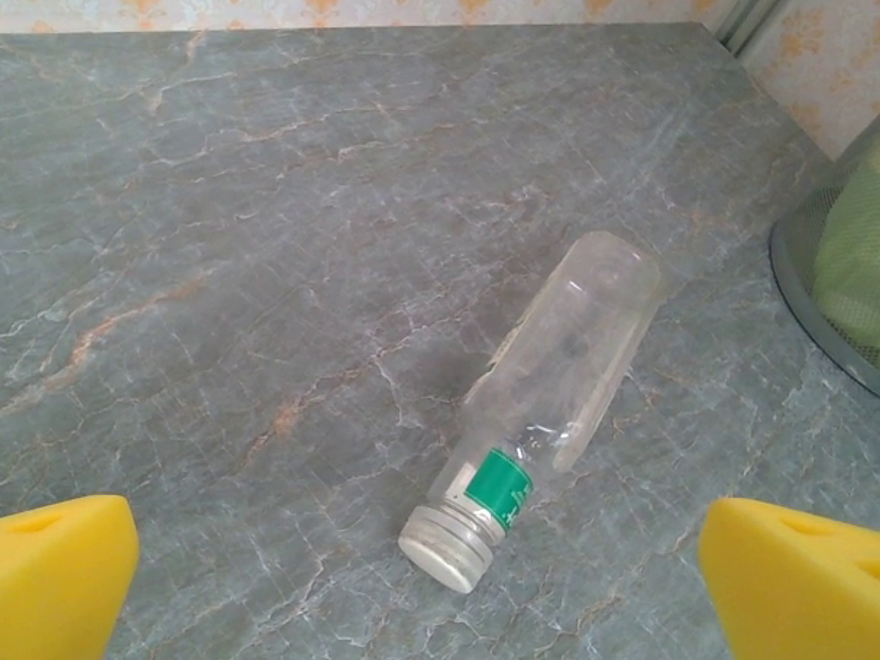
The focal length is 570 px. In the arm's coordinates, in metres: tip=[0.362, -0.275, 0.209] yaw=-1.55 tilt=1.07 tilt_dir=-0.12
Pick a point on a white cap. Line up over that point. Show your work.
White cap: at (434, 540)
Going straight down, the gripper lands at: (315, 632)
Gap right in the picture ≈ 0.045 m
Gap up in the picture ≈ 0.033 m
Picture right, in the arm's axes = (cos(yaw), sin(yaw)) = (cos(-1.55), sin(-1.55)) = (0.021, -1.000)
Picture up, in the arm's axes = (-sin(yaw), cos(yaw)) = (1.000, 0.021)
Move = gap right × picture right + gap up × picture up = 0.045 × (0.021, -1.000) + 0.033 × (1.000, 0.021) = (0.034, -0.044) m
Goal = tip + move = (0.362, -0.275) + (0.034, -0.044) = (0.396, -0.319) m
Length of the move = √(0.034² + (-0.044)²) = 0.056 m
Lined up before the move (within 0.02 m)? 0.056 ≥ 0.02, so no
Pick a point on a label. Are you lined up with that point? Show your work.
Label: at (501, 485)
Going straight down, the gripper lands at: (315, 632)
Gap right in the picture ≈ 0.073 m
Gap up in the picture ≈ 0.056 m
Picture right, in the arm's axes = (cos(yaw), sin(yaw)) = (cos(-1.55), sin(-1.55)) = (0.021, -1.000)
Picture up, in the arm's axes = (-sin(yaw), cos(yaw)) = (1.000, 0.021)
Move = gap right × picture right + gap up × picture up = 0.073 × (0.021, -1.000) + 0.056 × (1.000, 0.021) = (0.058, -0.072) m
Goal = tip + move = (0.362, -0.275) + (0.058, -0.072) = (0.420, -0.347) m
Length of the move = √(0.058² + (-0.072)²) = 0.092 m
Lined up (within 0.02 m)? 0.092 ≥ 0.02, so no
